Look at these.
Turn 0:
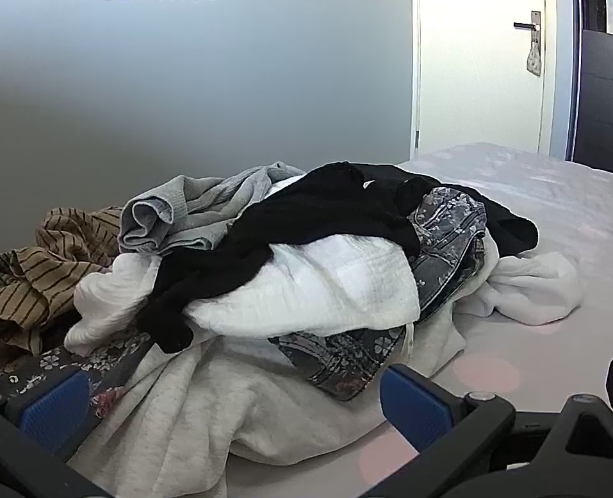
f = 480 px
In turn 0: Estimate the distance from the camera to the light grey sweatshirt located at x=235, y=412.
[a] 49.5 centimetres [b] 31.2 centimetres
[b] 31.2 centimetres
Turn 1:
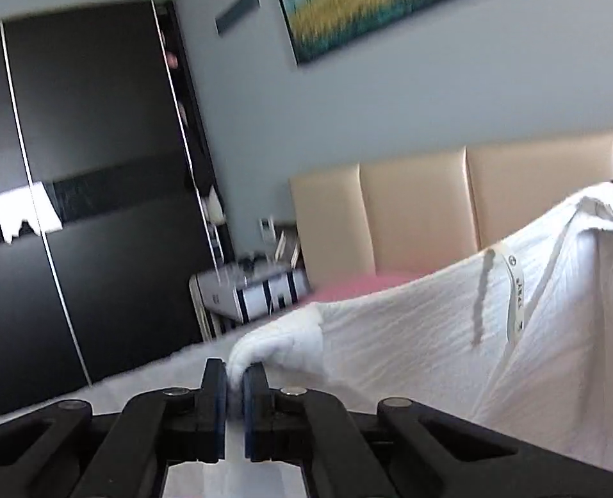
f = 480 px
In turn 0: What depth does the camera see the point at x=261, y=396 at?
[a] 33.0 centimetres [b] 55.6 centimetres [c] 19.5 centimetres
[a] 33.0 centimetres
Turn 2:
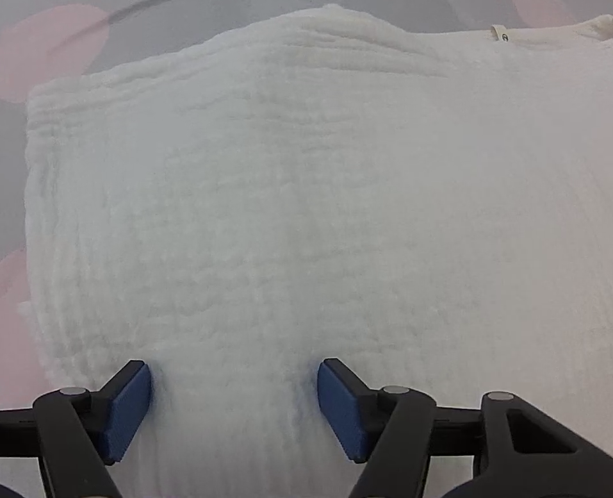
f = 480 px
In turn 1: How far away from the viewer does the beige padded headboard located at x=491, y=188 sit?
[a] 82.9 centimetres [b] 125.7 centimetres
[b] 125.7 centimetres
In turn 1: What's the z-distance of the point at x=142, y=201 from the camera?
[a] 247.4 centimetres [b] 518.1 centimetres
[a] 247.4 centimetres
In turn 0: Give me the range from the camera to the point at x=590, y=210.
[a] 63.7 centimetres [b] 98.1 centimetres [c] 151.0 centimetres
[b] 98.1 centimetres
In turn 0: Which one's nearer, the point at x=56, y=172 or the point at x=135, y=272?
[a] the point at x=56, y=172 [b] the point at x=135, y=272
[b] the point at x=135, y=272
